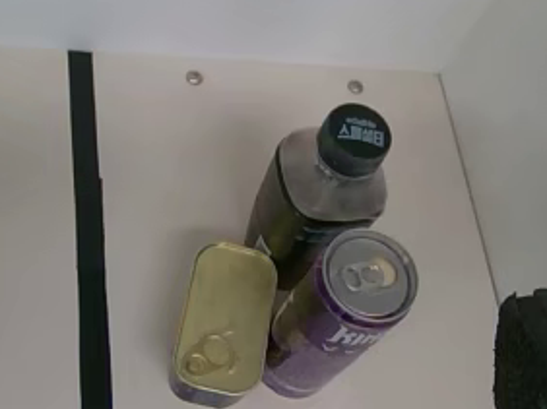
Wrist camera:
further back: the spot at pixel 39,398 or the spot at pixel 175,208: the spot at pixel 175,208
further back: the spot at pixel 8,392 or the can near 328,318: the spot at pixel 8,392
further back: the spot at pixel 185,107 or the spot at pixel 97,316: the spot at pixel 185,107
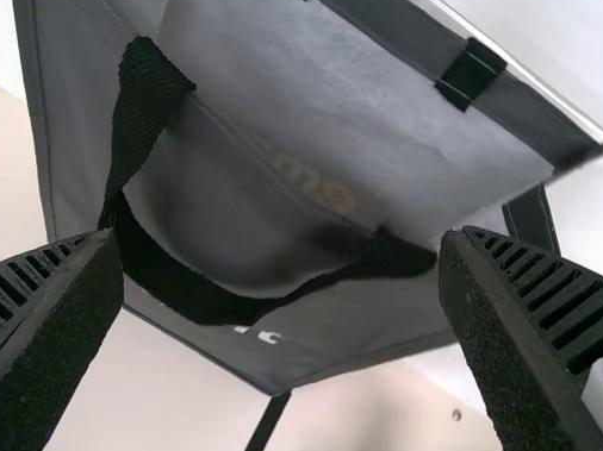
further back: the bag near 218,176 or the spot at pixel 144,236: the spot at pixel 144,236
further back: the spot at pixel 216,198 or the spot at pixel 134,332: the spot at pixel 134,332
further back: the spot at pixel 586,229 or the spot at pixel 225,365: the spot at pixel 225,365
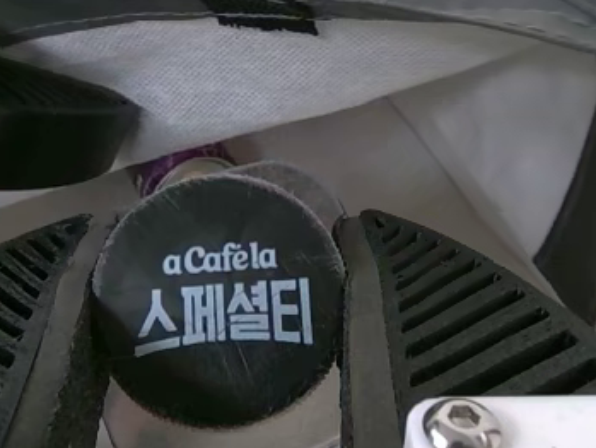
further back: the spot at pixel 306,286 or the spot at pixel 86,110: the spot at pixel 86,110
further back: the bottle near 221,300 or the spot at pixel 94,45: the spot at pixel 94,45
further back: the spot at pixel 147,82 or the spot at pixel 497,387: the spot at pixel 147,82
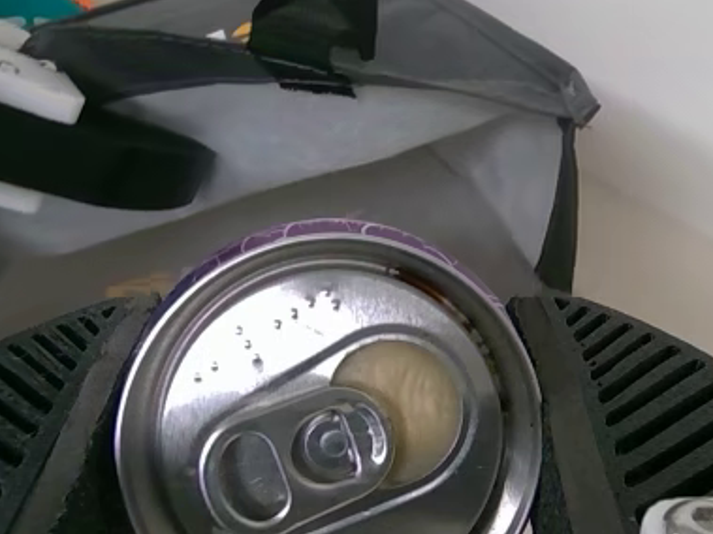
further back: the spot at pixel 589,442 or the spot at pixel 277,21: the spot at pixel 277,21
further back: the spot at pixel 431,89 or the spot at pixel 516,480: the spot at pixel 431,89
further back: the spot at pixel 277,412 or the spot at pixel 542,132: the spot at pixel 542,132
